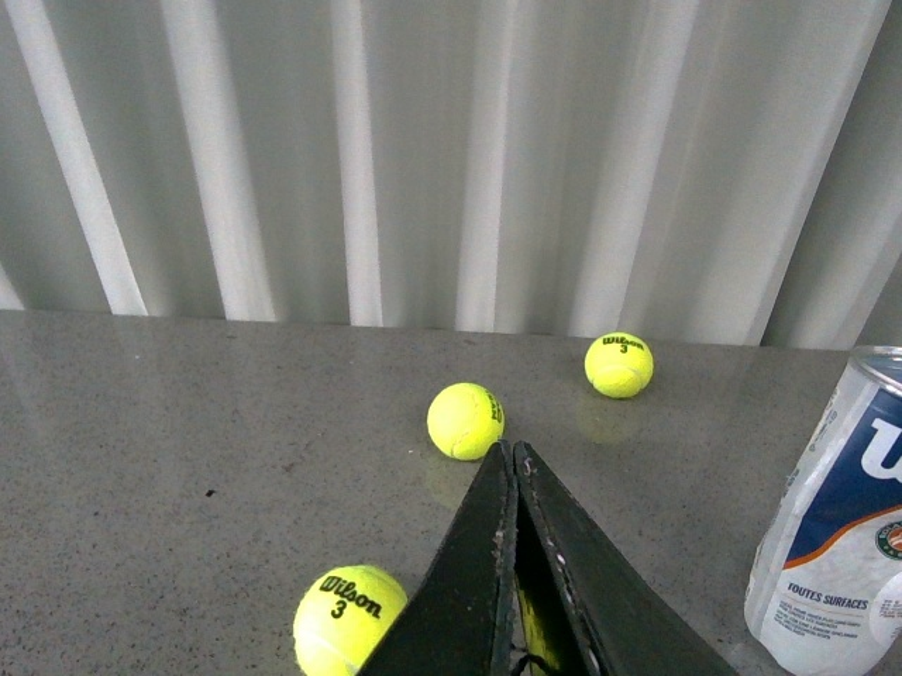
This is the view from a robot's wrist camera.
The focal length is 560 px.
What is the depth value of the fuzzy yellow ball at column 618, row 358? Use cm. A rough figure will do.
It's 57 centimeters away.
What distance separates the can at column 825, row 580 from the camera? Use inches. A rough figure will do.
Around 12 inches.
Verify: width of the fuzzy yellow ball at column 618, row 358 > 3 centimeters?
yep
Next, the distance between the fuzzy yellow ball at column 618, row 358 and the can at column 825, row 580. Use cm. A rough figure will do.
Close to 29 centimeters.
